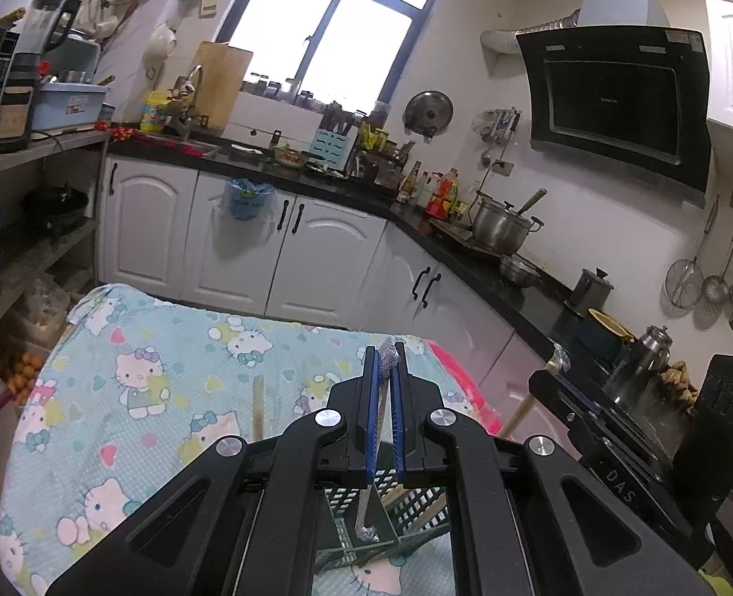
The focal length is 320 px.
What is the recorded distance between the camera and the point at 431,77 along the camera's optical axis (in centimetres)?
156.3

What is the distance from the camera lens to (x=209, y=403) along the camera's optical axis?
0.38 m

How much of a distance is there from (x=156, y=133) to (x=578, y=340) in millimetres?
1848

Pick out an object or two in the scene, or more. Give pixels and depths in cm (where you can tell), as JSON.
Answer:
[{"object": "black perforated basket", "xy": [411, 512], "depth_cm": 27.6}, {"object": "kettle", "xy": [646, 356]}, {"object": "range hood", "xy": [616, 105], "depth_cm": 71.2}]

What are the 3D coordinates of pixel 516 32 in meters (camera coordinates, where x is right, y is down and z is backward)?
(0.848, -1.519, -1.171)

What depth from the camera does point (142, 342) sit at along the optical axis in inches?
15.99

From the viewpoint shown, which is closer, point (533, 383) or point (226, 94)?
point (533, 383)

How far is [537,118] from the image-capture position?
112.9 cm

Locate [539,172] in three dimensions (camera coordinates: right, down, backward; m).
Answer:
(0.835, -0.600, -1.277)

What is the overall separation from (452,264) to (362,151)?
3.433ft

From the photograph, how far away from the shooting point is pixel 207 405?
0.38 meters

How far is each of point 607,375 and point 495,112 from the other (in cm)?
165.5

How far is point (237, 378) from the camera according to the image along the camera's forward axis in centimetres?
44.6

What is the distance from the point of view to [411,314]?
1110 millimetres

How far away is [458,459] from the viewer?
62mm

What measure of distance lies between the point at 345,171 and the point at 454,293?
3.588 ft

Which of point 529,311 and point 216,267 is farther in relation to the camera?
point 216,267

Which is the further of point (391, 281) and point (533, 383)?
point (391, 281)
